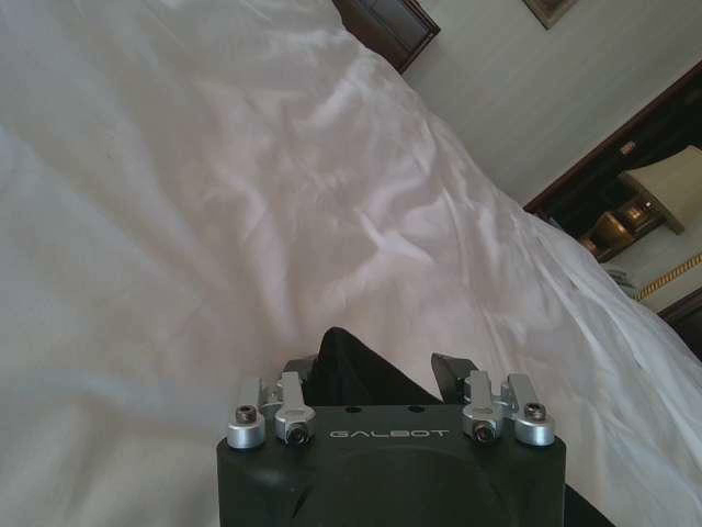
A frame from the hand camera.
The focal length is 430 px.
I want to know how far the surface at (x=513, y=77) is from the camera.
311.9 centimetres

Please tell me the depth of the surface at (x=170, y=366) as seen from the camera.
14.4 centimetres

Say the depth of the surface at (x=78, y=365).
12.3 centimetres

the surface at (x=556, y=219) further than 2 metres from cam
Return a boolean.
true

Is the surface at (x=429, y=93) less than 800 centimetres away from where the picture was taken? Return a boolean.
true

